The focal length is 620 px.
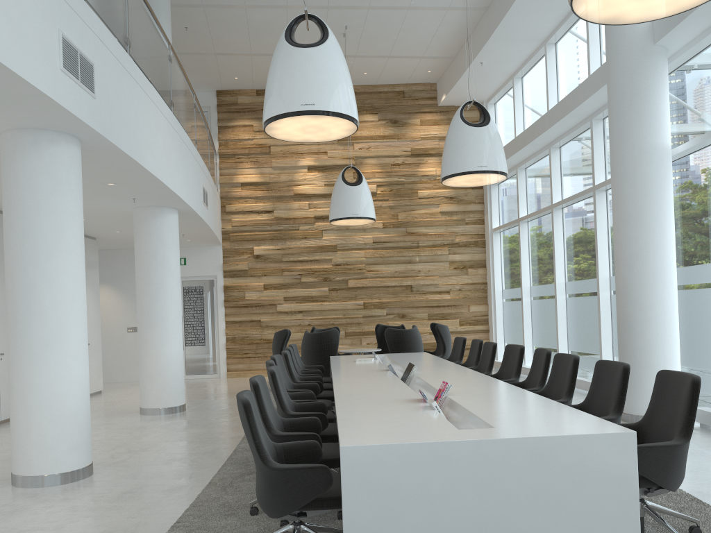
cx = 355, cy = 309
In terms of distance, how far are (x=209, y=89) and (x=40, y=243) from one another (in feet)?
33.0

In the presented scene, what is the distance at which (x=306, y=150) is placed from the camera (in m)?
14.4

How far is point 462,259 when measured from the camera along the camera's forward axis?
14.4m

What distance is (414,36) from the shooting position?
39.1 ft

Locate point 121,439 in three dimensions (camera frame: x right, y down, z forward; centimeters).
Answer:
(-277, 155, 731)

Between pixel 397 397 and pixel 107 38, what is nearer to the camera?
pixel 397 397

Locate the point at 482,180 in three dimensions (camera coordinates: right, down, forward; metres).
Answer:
(1.70, -1.71, 8.19)

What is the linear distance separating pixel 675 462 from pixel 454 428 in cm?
121

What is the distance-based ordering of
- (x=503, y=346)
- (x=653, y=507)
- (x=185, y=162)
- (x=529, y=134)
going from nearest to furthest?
(x=653, y=507)
(x=185, y=162)
(x=529, y=134)
(x=503, y=346)

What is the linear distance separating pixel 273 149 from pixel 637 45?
354 inches

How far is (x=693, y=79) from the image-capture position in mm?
7154

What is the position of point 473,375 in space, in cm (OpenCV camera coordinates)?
(114, 65, 599)

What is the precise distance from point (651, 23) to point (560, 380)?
4.48m

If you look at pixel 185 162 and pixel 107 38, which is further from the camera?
pixel 185 162

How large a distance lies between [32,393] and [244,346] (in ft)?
29.5

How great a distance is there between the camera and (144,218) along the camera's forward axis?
9127 mm

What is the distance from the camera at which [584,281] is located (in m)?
10.2

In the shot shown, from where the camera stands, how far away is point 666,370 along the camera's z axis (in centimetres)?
376

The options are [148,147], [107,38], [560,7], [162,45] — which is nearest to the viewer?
[107,38]

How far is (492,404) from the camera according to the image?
4.14 metres

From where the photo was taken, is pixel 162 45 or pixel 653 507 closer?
pixel 653 507

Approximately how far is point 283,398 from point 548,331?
8084 mm

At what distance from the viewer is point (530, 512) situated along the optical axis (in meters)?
3.08
